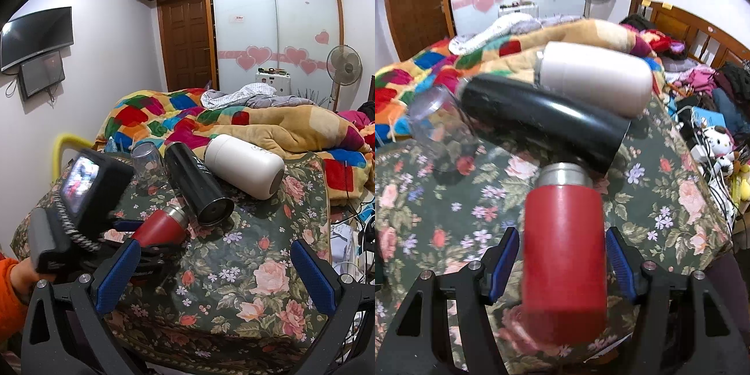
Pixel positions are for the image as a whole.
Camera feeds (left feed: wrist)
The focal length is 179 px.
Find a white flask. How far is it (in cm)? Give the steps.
Location: (244, 166)
Opposite edges: (232, 185), (255, 145)
Size in the image = sqrt((255 - 232)^2 + (185 - 145)^2) = 46 px
True size: about 8.0 cm
Depth = focal length * true size / size in the image = 179 * 8.0 / 46 = 31.1 cm
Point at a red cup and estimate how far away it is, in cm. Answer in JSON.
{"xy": [162, 228], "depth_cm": 24.0}
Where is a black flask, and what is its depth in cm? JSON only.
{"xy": [198, 189], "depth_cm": 27.4}
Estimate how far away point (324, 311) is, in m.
0.061
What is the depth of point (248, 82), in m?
1.820
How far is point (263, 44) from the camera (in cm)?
145.0
